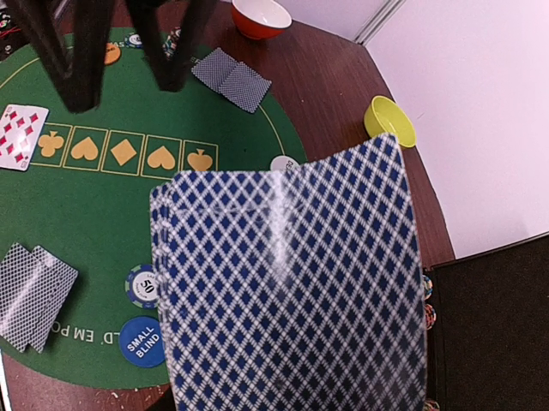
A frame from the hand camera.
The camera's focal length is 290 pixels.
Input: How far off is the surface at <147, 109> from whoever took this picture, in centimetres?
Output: Somewhere near 32.3 cm.
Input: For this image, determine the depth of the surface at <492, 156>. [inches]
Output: About 17.6 in.
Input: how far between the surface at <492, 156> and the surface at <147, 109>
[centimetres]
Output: Roughly 58.4 cm in a straight line.
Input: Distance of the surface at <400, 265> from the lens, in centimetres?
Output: Close to 5.7 cm.
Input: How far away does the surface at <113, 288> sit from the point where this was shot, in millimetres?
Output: About 234 mm from the camera.
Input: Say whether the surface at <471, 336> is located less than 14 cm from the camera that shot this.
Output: no
